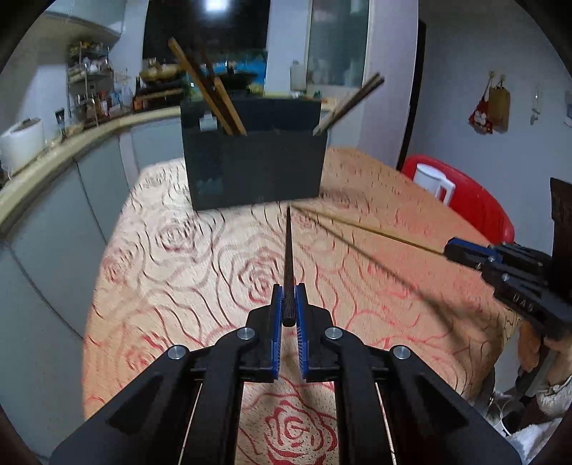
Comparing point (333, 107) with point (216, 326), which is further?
point (333, 107)

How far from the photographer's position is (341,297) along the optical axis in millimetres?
214

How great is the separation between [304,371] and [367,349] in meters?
0.025

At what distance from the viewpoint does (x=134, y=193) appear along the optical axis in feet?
1.191

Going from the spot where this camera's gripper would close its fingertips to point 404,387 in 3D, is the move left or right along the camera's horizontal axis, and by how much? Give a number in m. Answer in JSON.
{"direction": "right", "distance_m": 0.037}

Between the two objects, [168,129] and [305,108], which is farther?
[168,129]

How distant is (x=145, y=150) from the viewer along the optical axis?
0.923 metres

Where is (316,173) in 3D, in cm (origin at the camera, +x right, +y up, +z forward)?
(4.9, 10.3, 34.0)

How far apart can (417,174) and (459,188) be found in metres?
0.196

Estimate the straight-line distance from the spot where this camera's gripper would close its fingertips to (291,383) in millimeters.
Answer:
79

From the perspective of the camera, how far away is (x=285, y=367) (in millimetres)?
154

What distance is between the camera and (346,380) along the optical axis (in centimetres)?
5.7

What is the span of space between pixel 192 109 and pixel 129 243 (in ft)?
0.649

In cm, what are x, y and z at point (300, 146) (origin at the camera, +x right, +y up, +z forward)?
(2.2, 13.2, 30.2)

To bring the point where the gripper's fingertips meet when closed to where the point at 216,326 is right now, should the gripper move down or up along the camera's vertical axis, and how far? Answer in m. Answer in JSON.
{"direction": "down", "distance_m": 0.044}

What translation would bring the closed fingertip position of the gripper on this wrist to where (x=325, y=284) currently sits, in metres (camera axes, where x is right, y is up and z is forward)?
(0.043, -0.014, 0.097)

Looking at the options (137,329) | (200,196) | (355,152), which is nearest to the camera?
(137,329)

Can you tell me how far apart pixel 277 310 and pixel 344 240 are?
0.206 metres

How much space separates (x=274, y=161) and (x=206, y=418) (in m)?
0.308

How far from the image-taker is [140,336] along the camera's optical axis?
156 mm

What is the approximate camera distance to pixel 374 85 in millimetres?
243

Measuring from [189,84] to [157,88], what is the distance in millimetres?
435

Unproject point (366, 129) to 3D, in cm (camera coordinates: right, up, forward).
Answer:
(39.9, 53.4, 94.1)

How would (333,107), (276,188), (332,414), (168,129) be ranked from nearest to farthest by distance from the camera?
(332,414) → (276,188) → (168,129) → (333,107)

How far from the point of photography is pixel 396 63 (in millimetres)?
730

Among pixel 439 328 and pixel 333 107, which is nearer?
pixel 439 328

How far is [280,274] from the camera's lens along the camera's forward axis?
9.23 inches
